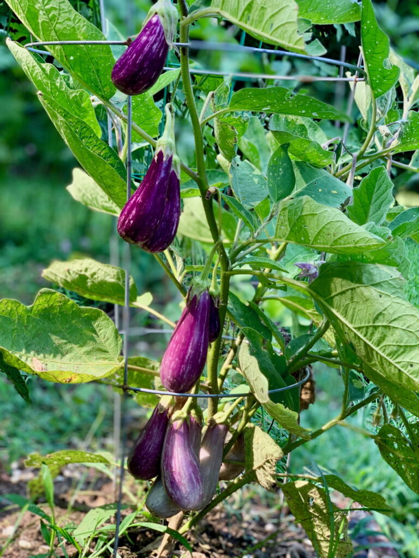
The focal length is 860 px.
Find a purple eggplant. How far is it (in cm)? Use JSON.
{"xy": [187, 345], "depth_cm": 84.7}
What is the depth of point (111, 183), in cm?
89.0
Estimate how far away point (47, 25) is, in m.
0.85
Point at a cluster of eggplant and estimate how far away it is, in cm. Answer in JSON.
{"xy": [183, 459], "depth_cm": 89.3}
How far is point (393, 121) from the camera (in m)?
0.99
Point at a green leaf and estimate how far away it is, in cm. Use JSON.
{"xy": [283, 103], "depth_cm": 85.5}
